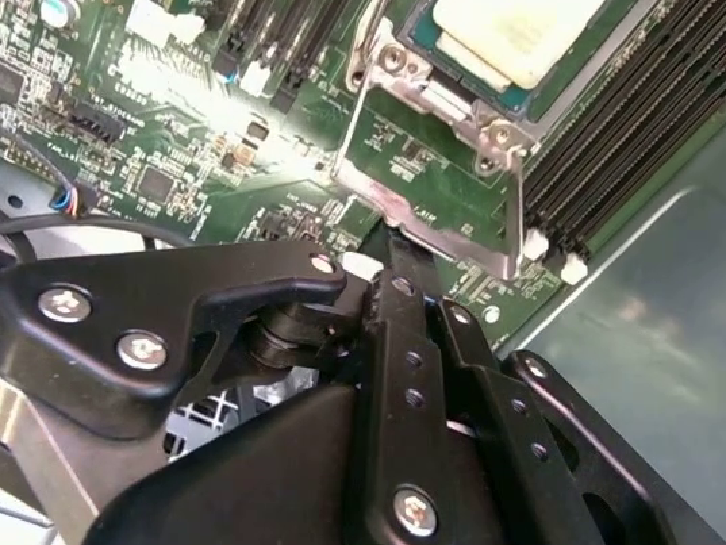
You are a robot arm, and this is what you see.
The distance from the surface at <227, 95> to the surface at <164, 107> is 2.3 cm.
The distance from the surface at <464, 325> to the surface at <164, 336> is 7.3 cm.
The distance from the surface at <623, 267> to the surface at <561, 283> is 2.8 cm.
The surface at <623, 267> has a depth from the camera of 20.6 cm.
